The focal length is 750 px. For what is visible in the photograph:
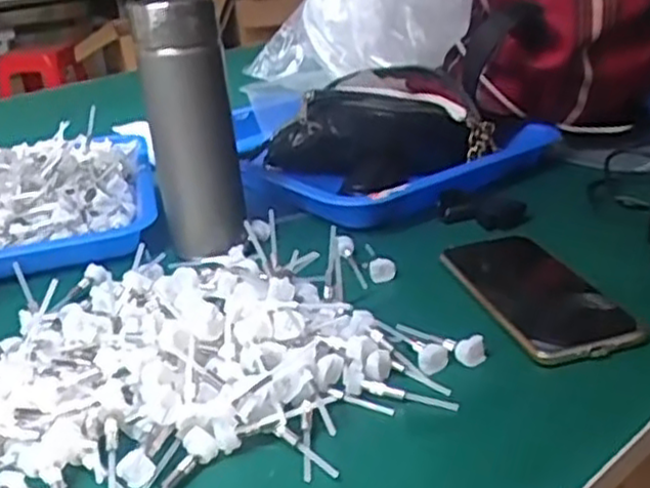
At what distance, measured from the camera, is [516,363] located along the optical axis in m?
0.452

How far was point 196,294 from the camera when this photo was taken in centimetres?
48.3

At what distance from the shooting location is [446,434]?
41.0 centimetres

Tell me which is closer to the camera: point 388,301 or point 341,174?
point 388,301

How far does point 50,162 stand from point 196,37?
9.84 inches

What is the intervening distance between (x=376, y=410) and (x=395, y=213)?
25.0 centimetres

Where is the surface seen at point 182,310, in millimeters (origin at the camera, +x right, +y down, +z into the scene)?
(-88, 41, 469)

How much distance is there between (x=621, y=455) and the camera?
0.371 metres

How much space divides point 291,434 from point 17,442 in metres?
0.144

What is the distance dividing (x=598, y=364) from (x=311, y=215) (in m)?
0.311

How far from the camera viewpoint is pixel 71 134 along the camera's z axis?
0.796m

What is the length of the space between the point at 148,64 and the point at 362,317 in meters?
0.257

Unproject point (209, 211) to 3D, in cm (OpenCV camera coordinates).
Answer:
(-9.5, -2.7, 62.2)

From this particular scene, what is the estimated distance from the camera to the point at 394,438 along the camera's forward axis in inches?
16.14

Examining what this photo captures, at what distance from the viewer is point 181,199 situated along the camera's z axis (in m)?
0.620

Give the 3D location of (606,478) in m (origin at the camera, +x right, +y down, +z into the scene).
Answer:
(0.139, 0.116, 0.367)

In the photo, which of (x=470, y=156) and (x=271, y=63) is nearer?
(x=470, y=156)

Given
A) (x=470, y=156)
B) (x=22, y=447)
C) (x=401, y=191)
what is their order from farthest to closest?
(x=470, y=156)
(x=401, y=191)
(x=22, y=447)

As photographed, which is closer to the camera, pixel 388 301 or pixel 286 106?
pixel 388 301

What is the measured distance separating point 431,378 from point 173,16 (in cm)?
31.8

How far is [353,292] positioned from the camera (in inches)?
22.01

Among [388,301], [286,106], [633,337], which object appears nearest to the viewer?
[633,337]

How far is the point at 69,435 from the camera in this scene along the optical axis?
406 millimetres
